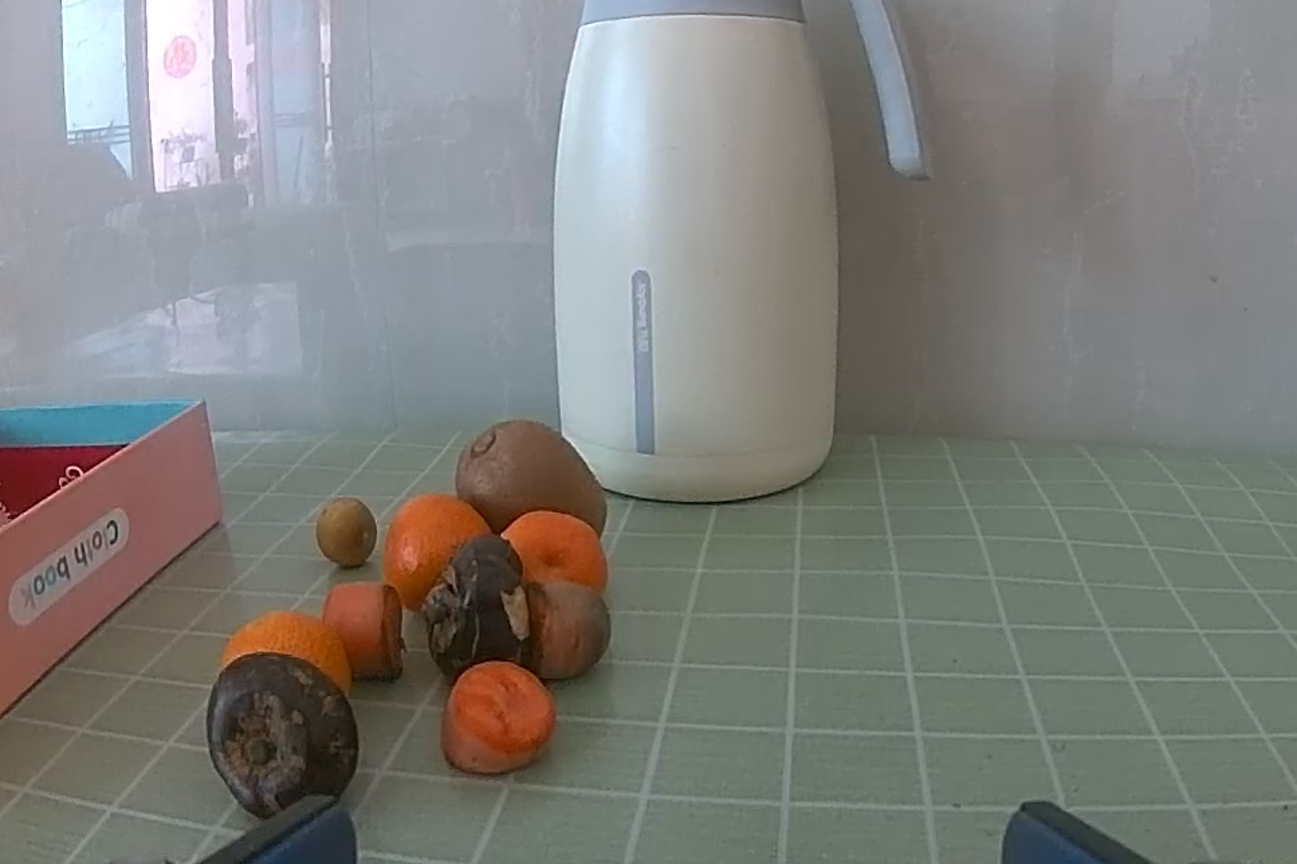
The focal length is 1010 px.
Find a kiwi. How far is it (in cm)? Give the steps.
Location: (515, 470)
Opposite edges: (455, 476), (593, 478)
Size in pixels = √((593 − 455)² + (478 − 476)²) = 138 px
Real size ≈ 4.9 cm
Distance = focal length × real size ÷ size in pixels = 1010 × 4.9 ÷ 138 = 35.9 cm
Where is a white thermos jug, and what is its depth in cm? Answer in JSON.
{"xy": [694, 142], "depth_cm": 37.2}
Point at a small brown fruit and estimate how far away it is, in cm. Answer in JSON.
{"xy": [478, 603], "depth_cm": 27.9}
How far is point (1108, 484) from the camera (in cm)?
44.3
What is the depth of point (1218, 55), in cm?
42.1
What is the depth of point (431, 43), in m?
0.481
